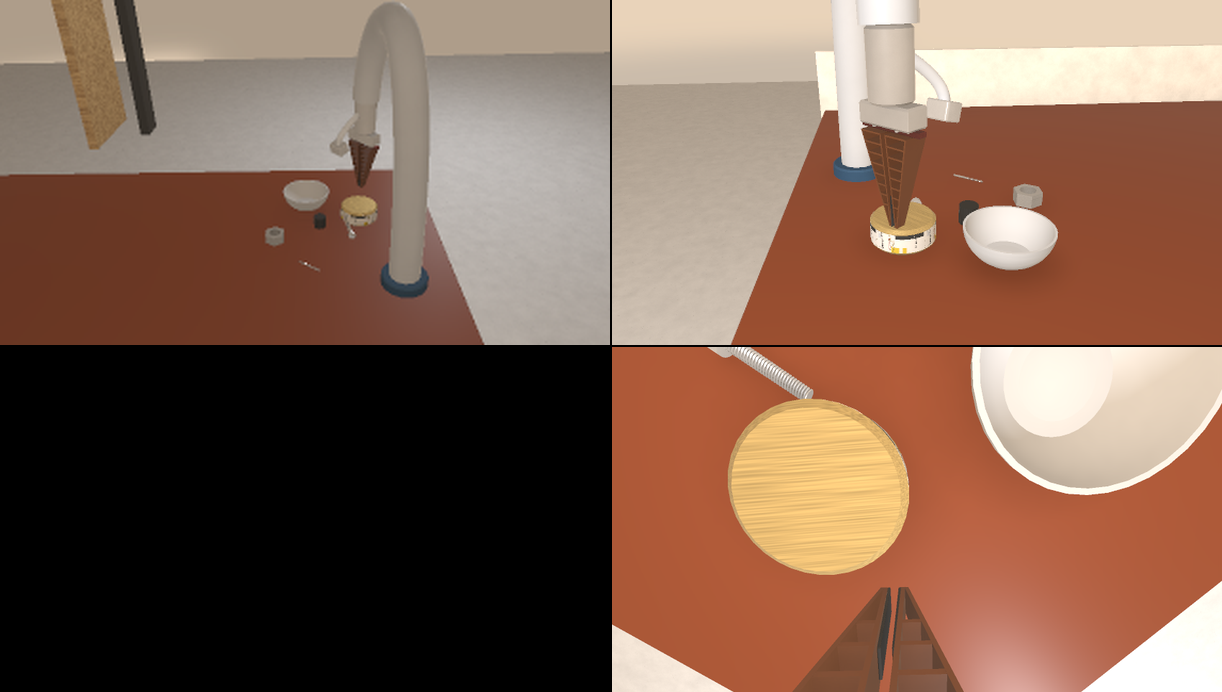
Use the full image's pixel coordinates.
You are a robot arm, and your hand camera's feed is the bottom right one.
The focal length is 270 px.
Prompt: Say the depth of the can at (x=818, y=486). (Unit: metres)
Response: 0.125m

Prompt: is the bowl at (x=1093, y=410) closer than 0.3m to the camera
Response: Yes

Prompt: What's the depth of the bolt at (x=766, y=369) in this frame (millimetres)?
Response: 133mm

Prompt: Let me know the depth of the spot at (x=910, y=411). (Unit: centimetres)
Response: 15.1cm

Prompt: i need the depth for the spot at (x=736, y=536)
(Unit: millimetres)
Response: 166mm

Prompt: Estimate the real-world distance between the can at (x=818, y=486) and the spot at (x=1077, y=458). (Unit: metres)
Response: 0.134m

